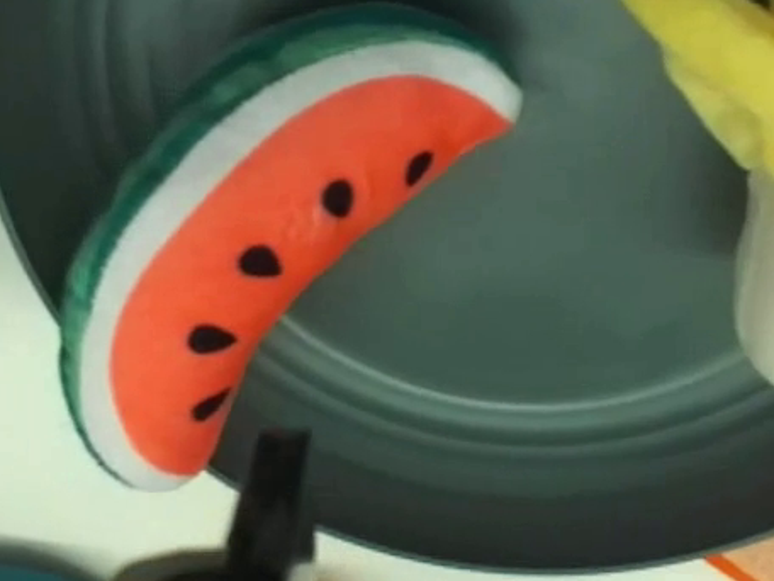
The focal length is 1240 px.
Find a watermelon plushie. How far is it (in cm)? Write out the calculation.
Pixel: (330, 118)
Edges: (73, 416), (430, 18)
Apparent size = √((430 - 73)² + (416 - 18)²) = 535 px
Actual size ≈ 12.3 cm
Distance from the camera = focal length × actual size / apparent size = 1240 × 12.3 / 535 = 28.5 cm
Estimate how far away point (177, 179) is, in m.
0.265
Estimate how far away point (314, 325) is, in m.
0.341
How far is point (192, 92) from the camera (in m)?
0.276
